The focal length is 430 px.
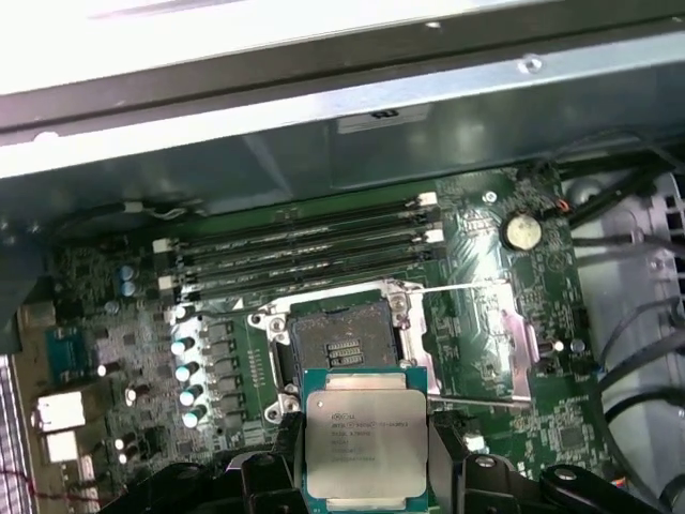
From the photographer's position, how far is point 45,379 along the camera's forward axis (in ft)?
0.75

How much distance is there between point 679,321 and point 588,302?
0.06 metres

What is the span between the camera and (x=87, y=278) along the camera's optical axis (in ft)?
0.81

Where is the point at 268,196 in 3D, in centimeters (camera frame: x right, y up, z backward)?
(-3.9, 3.5, -22.7)

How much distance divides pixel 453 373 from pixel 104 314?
0.21 metres

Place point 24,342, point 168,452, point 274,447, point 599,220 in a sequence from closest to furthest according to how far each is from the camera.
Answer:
point 274,447, point 24,342, point 168,452, point 599,220

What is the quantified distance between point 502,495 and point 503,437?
0.559ft

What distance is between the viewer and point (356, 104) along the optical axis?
98mm

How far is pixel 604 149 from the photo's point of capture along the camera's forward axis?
25.4 centimetres

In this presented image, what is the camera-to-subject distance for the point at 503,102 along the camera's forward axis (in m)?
0.14

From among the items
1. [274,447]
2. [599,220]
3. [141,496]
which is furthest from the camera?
[599,220]

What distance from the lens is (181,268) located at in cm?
23.8

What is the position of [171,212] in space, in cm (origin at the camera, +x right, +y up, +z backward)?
(-9.1, 2.7, -22.7)

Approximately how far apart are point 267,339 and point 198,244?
0.223 ft

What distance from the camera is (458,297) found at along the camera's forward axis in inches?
9.77

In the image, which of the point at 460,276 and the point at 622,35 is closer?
the point at 622,35

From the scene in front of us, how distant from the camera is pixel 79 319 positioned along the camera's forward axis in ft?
0.81

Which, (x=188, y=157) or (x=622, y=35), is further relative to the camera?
(x=188, y=157)

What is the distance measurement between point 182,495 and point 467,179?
8.48 inches

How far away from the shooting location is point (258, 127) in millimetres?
99

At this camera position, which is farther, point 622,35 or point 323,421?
point 323,421

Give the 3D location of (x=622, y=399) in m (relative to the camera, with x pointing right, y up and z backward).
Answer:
(0.174, -0.085, -0.259)

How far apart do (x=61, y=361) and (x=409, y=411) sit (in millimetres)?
202
